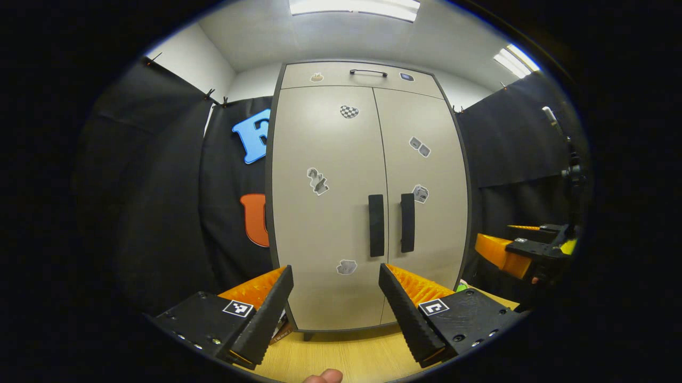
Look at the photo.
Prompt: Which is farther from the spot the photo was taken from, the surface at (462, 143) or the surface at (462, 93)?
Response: the surface at (462, 93)

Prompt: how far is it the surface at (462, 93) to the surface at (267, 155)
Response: 1879 mm

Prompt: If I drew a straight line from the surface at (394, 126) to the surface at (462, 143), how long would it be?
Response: 209 mm

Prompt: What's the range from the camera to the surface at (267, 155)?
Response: 329 mm

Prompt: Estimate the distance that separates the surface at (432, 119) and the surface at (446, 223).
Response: 304 mm

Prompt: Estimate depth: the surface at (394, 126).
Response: 352 mm

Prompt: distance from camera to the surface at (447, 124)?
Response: 354 mm

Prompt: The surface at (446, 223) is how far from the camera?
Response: 350 mm

